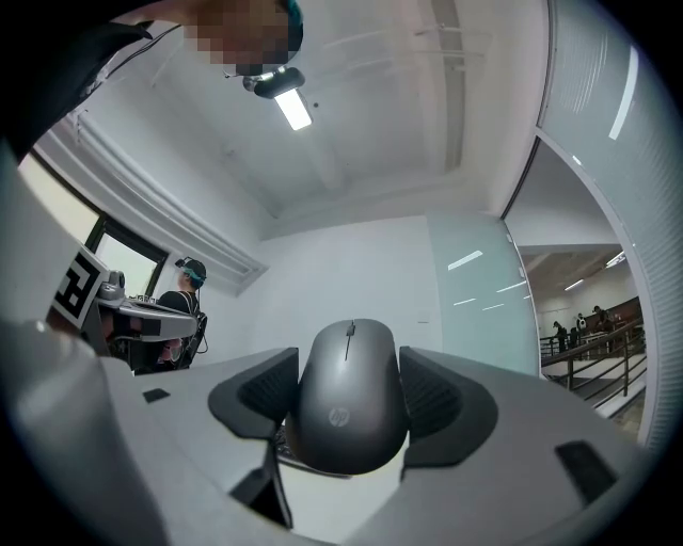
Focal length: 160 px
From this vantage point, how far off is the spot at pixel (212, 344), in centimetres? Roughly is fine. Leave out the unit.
165
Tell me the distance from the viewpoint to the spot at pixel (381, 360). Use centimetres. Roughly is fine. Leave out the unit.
9
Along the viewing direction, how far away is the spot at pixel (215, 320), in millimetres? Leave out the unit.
1745
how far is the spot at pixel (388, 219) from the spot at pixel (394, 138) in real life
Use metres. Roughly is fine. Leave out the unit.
1.16
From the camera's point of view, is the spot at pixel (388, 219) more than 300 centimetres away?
No
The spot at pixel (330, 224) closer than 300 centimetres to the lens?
Yes
